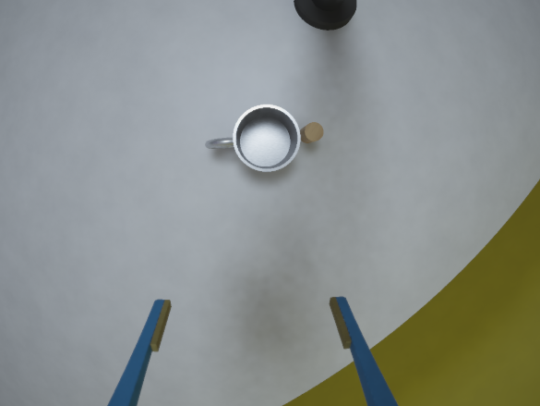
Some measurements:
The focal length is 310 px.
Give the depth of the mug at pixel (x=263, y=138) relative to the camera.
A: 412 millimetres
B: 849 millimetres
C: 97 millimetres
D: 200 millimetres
A
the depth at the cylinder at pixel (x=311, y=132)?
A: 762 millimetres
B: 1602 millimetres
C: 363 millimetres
C
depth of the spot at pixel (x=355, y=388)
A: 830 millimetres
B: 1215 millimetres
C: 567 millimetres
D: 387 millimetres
C
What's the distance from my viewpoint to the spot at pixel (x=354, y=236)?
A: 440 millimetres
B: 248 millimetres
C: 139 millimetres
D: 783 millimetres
A
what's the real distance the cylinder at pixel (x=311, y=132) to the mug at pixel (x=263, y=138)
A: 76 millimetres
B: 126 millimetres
A
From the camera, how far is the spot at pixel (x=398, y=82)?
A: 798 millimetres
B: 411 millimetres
B
